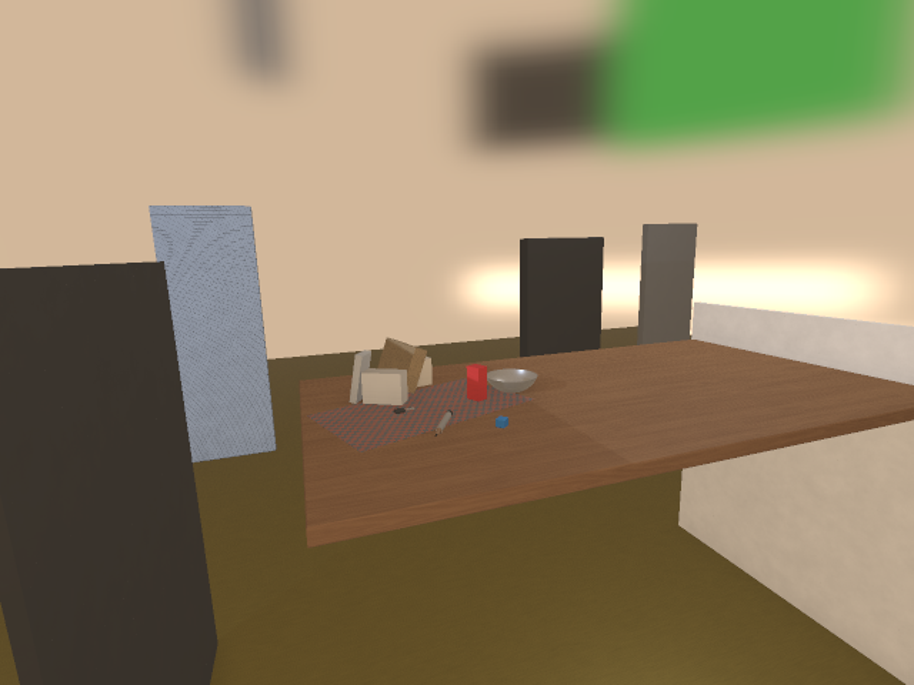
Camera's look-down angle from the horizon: 11°
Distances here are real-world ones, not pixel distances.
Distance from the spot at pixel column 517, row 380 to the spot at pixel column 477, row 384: 17.3 cm
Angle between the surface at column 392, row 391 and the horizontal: 90°
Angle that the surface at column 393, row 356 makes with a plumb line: 22°
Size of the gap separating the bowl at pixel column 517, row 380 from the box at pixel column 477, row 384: 3.3 cm
